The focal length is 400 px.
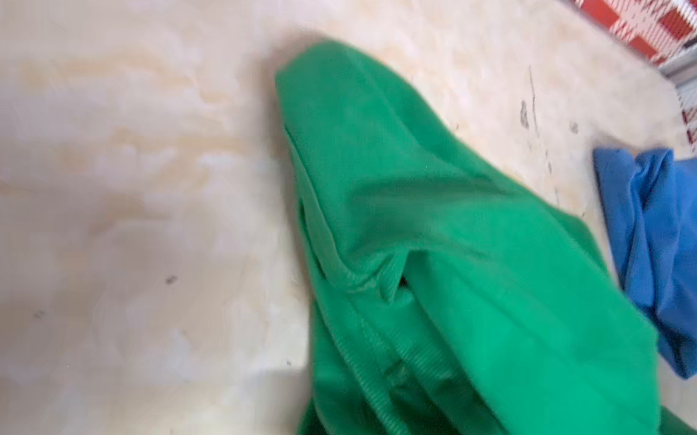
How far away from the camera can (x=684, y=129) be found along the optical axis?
1.782ft

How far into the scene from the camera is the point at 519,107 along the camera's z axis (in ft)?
1.088

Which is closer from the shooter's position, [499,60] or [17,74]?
[17,74]

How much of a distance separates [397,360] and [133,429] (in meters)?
0.104

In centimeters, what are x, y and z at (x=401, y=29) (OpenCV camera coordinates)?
(3.6, -11.6, 27.6)

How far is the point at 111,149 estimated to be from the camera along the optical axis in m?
0.162

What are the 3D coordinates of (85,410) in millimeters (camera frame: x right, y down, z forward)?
(-88, 61, 136)

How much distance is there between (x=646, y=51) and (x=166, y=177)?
681 mm

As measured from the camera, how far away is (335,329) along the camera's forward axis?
175 millimetres

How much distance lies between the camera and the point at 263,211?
7.40 inches

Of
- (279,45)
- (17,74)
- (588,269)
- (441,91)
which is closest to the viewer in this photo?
(17,74)

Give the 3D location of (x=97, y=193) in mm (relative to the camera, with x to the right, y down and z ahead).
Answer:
(-93, -8, 156)

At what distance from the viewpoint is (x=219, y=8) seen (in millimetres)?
205

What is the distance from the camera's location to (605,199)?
0.359 m

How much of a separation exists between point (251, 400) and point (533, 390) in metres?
0.118

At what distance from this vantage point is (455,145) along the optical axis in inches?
9.04

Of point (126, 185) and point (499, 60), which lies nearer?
point (126, 185)

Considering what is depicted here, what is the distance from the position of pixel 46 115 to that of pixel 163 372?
9.8 cm

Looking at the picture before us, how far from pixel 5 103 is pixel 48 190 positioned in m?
0.032

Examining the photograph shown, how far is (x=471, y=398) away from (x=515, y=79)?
0.262m

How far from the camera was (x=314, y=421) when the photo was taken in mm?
170

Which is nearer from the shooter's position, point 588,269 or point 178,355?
point 178,355

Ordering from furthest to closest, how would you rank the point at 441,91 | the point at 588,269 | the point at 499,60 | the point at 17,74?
the point at 499,60 → the point at 441,91 → the point at 588,269 → the point at 17,74
